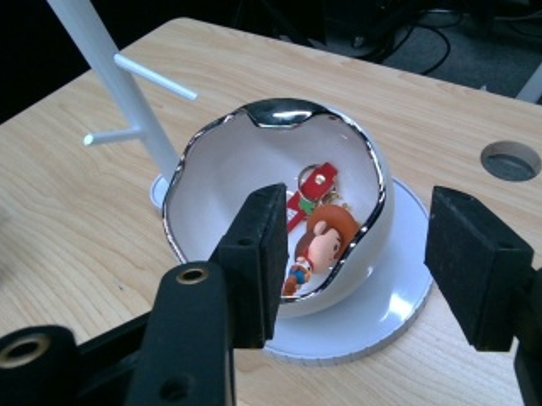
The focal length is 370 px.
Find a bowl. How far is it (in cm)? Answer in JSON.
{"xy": [287, 141], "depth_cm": 26.9}
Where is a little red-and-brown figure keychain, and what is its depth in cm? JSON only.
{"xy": [332, 225], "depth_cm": 23.1}
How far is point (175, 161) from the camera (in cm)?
30.3
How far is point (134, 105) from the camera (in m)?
0.26
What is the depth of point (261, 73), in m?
0.45
